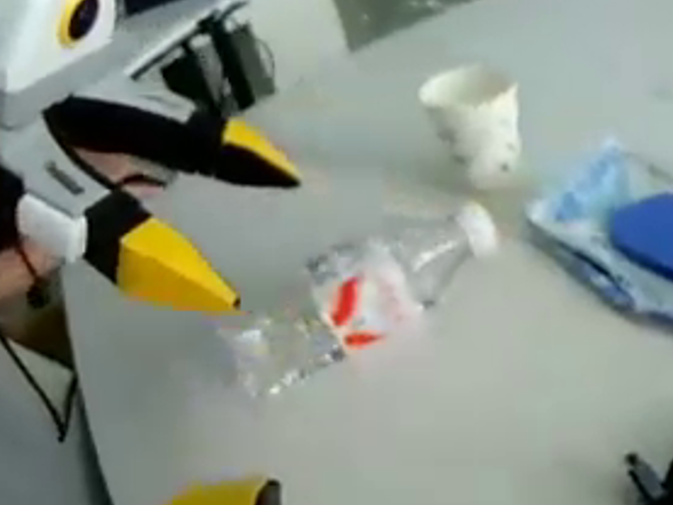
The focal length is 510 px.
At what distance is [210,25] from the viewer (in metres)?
0.662

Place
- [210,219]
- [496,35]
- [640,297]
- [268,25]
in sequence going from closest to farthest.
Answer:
[640,297], [210,219], [496,35], [268,25]

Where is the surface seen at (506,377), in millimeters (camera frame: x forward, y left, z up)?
(254, -87, -66)

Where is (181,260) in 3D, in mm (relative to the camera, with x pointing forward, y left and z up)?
(189, 59, -3)

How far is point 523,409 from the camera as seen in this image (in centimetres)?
23.7

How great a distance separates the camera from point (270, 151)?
265 millimetres

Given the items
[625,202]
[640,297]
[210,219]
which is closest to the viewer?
[640,297]

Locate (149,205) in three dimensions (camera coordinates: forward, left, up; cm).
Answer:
(57.5, 22.2, 5.4)

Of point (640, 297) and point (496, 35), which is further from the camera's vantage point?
point (496, 35)

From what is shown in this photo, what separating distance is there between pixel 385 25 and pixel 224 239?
129.69 inches

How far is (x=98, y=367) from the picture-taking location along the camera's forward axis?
0.390m

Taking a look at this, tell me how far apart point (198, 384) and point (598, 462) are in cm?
25.2

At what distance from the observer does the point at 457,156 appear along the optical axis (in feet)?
1.182

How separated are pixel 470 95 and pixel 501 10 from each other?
454 millimetres

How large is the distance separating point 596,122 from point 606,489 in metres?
0.328

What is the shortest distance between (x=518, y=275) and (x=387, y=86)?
365 millimetres

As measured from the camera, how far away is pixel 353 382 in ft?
0.950

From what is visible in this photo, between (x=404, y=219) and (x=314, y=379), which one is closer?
(x=314, y=379)

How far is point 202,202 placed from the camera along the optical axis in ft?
1.729

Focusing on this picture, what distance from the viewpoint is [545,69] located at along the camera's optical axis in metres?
0.508

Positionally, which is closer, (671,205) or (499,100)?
(671,205)

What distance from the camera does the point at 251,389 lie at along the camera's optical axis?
304 mm

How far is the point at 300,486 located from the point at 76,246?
6.32 inches
